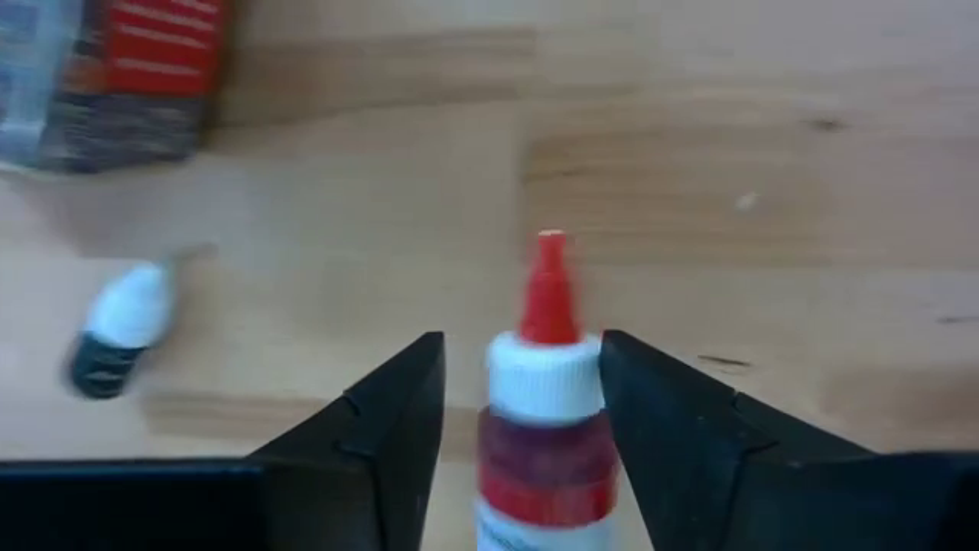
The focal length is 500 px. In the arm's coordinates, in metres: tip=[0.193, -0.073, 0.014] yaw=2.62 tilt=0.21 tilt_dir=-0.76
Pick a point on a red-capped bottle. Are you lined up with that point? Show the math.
Red-capped bottle: at (539, 401)
Spot straight below the gripper: (535, 359)
Error right in the image ~ 0.002 m
Error up in the image ~ -0.006 m
Image right, in the arm's axes = (cos(yaw), sin(yaw)) = (cos(2.62), sin(2.62)) = (-0.867, 0.498)
Image up, in the arm's axes = (-sin(yaw), cos(yaw)) = (-0.498, -0.867)
Move = error right * image right + error up * image up = 0.002 * (-0.867, 0.498) + (-0.006) * (-0.498, -0.867) = (0.001, 0.006) m
Goal = tip + move = (0.193, -0.073) + (0.001, 0.006) = (0.194, -0.067) m
Length of the move = sqrt(0.001**2 + 0.006**2) = 0.006 m
Lined up (within 0.02 m)? 0.006 < 0.02, so yes
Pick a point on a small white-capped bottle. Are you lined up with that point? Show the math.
Small white-capped bottle: at (117, 328)
Spot straight below the gripper: (535, 359)
Error right in the image ~ -0.117 m
Error up in the image ~ -0.006 m (measured parallel to the ground, though from here the point appears above the landing spot)
Image right, in the arm's axes = (cos(yaw), sin(yaw)) = (cos(2.62), sin(2.62)) = (-0.867, 0.498)
Image up, in the arm's axes = (-sin(yaw), cos(yaw)) = (-0.498, -0.867)
Move = error right * image right + error up * image up = -0.117 * (-0.867, 0.498) + (-0.006) * (-0.498, -0.867) = (0.104, -0.053) m
Goal = tip + move = (0.193, -0.073) + (0.104, -0.053) = (0.297, -0.126) m
Length of the move = sqrt(0.104**2 + (-0.053)**2) = 0.117 m
Lined up (within 0.02 m)? 0.117 >= 0.02, so no
